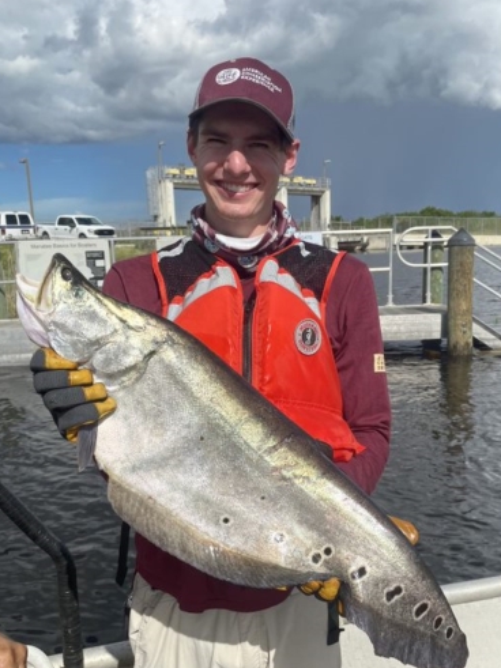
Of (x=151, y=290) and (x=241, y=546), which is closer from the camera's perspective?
(x=241, y=546)

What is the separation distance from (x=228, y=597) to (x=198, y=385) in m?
0.88

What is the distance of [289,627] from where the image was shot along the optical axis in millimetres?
2619

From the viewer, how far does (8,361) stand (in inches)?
622

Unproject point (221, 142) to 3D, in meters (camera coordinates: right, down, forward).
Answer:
(-0.12, -0.77, 2.68)

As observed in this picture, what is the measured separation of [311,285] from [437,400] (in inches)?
428

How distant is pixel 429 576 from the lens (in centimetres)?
233

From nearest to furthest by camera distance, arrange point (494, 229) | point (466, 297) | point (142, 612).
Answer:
point (142, 612), point (466, 297), point (494, 229)

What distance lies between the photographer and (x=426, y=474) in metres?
9.45

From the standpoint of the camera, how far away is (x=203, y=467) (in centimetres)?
232

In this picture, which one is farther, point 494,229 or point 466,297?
point 494,229

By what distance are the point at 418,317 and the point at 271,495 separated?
1480 centimetres

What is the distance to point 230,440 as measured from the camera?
2335 millimetres

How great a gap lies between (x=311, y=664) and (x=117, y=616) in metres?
4.26

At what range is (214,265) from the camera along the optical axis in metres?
2.80

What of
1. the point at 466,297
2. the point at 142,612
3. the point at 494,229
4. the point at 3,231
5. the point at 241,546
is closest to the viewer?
the point at 241,546

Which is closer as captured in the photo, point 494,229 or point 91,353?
point 91,353

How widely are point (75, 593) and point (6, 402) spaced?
1057 centimetres

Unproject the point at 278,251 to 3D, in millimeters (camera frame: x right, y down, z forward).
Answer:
(122, -360, 2866)

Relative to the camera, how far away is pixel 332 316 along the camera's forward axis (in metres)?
2.76

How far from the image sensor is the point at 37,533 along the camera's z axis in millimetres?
2897

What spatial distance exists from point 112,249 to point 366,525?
50.7 feet

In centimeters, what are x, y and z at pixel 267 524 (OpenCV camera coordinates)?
(6, 68, 228)
